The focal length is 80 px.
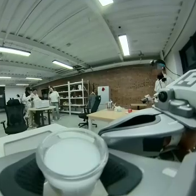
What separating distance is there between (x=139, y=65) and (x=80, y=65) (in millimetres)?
2155

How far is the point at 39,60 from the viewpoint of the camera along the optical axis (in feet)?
7.70

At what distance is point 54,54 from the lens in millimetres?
1935

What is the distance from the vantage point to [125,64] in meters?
2.96

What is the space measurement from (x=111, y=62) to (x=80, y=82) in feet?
4.95

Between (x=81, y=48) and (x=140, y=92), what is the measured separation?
2.38 meters

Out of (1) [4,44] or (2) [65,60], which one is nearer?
(1) [4,44]

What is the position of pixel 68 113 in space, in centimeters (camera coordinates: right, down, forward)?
(-141.8, 74.4, 378.1)

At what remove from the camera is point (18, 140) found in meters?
0.27

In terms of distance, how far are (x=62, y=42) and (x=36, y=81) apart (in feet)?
11.02

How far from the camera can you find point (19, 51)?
3.870 ft

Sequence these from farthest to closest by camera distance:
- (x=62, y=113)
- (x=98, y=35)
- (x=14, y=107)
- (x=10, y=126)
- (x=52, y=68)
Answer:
(x=62, y=113)
(x=52, y=68)
(x=98, y=35)
(x=14, y=107)
(x=10, y=126)

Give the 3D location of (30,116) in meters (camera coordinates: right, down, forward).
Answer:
(-1.781, 0.483, 1.706)

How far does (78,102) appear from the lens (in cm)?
383.1

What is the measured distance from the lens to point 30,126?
166.3cm

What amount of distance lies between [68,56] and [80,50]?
0.44m

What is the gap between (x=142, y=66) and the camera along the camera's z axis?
2.97 meters

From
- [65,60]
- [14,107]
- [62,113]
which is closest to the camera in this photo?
[14,107]

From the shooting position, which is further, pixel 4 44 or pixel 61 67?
pixel 61 67

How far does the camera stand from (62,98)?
3645 mm

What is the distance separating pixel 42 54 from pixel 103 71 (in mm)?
2316

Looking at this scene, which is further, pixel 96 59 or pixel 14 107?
pixel 96 59

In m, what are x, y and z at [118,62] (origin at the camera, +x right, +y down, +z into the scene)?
(0.761, -1.237, 3.015)
